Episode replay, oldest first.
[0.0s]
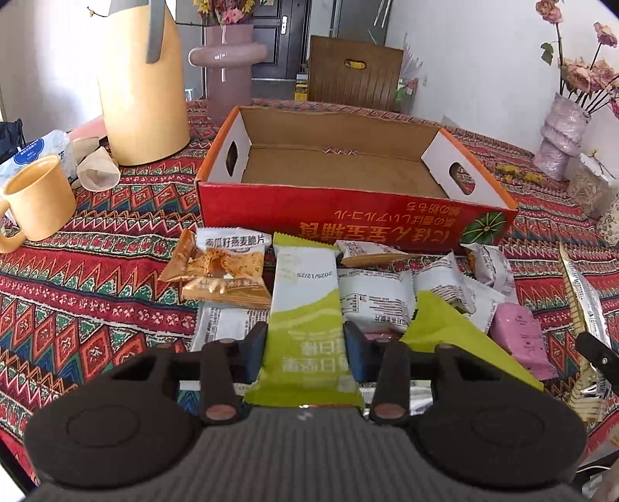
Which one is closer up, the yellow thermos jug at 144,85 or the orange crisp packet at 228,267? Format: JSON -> {"value": "orange crisp packet"}
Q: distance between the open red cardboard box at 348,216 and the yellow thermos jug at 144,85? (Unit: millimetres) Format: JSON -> {"value_mm": 325}
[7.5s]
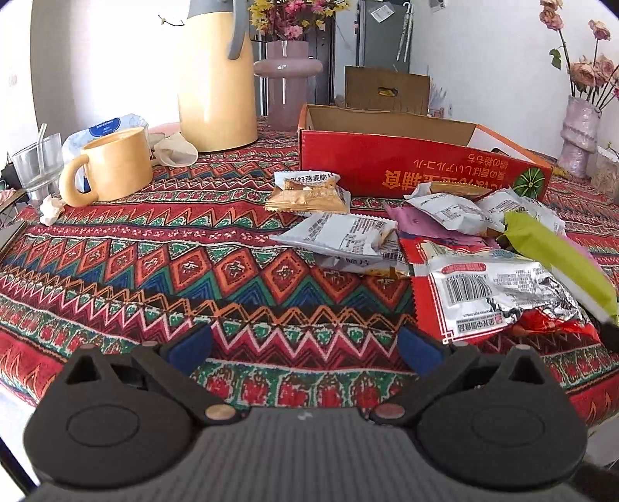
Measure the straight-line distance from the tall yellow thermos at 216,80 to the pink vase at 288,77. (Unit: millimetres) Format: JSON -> {"value_mm": 189}
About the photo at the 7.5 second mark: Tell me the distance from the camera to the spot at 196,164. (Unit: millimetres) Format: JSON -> {"value_mm": 393}
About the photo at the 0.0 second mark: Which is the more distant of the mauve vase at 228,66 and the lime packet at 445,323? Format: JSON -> {"value": "mauve vase"}
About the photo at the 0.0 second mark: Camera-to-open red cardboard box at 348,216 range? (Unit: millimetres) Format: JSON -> {"value_mm": 246}
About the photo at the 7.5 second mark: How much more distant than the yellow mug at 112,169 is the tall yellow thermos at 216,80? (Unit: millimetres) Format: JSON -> {"value_mm": 84}
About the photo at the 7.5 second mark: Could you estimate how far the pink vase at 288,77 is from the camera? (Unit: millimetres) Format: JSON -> {"value_mm": 502}
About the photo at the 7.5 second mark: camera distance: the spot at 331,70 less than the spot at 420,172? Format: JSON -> {"value": false}
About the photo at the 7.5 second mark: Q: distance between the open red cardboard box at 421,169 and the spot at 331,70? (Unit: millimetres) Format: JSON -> {"value_mm": 4651}
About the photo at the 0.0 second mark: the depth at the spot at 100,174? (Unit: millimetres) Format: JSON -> {"value_mm": 318}
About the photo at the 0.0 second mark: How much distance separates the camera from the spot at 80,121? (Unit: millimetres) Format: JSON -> {"value_mm": 2191}
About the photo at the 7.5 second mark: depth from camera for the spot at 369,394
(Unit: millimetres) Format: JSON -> {"value_mm": 124}
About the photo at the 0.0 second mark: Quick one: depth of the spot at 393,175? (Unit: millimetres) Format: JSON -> {"value_mm": 396}
